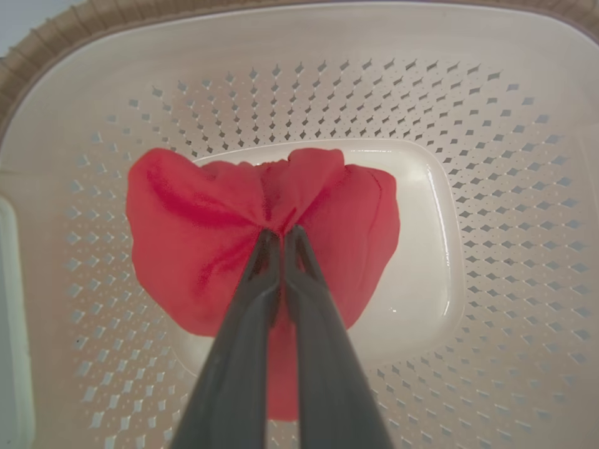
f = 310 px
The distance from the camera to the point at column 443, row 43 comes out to 16.0 centimetres.
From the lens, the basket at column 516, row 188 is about 22.4 centimetres away.
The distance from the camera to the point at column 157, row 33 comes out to 12.6 centimetres.
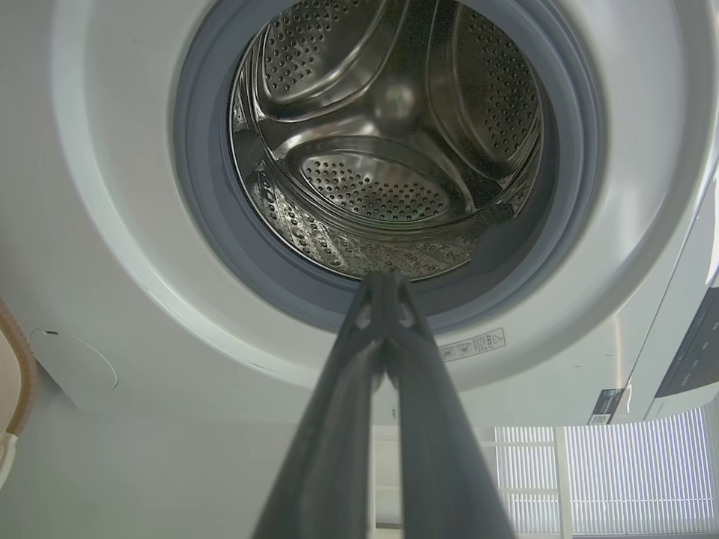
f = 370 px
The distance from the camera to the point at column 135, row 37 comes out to 27.2 centimetres.
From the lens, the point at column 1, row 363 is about 35.7 centimetres away.
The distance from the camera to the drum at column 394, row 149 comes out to 67.9 centimetres.
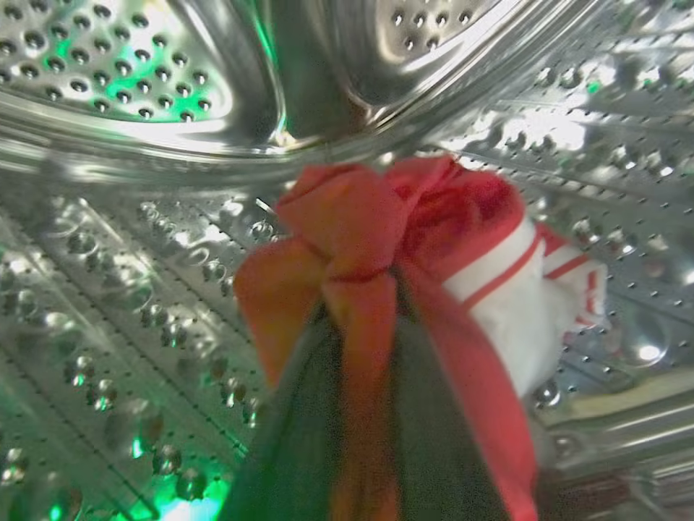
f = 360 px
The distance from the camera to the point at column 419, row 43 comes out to 25.9 centimetres.
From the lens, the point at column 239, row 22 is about 23.4 centimetres away.
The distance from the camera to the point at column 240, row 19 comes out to 23.2 centimetres.
